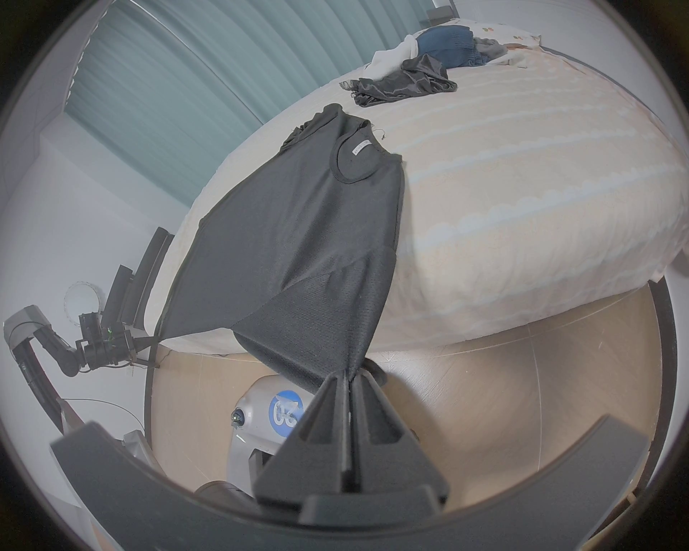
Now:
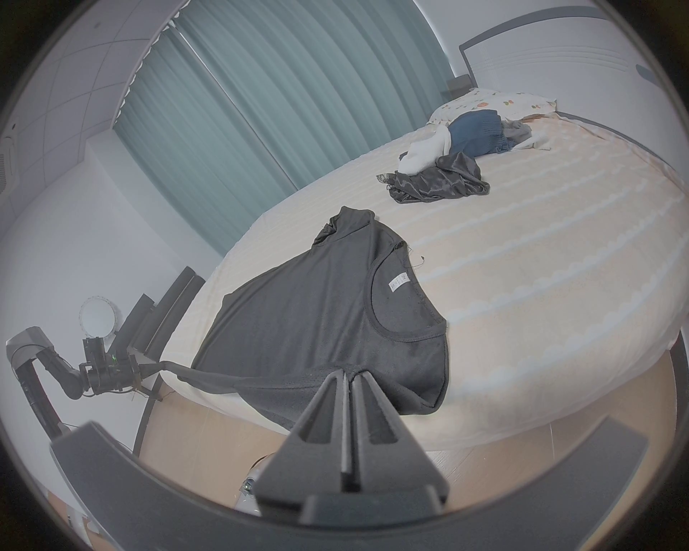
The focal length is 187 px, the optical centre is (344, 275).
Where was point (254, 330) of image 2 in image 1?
[221, 246]
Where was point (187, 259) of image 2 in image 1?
[159, 220]
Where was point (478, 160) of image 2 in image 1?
[450, 70]
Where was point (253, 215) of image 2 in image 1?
[219, 159]
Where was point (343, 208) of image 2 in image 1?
[308, 121]
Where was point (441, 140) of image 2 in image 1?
[407, 47]
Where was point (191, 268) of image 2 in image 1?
[163, 229]
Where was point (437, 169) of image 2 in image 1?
[402, 70]
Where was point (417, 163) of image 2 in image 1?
[382, 69]
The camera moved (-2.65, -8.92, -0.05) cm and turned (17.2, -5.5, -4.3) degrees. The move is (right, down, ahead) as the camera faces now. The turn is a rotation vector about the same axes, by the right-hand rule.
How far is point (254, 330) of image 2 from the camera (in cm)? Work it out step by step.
Match in image 1: (221, 246)
Lens distortion: too large to triangulate
Depth by eye ≈ 37.6 cm
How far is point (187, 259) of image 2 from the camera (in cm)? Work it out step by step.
Match in image 1: (159, 220)
Lens distortion: too large to triangulate
Depth by eye ≈ 197.4 cm
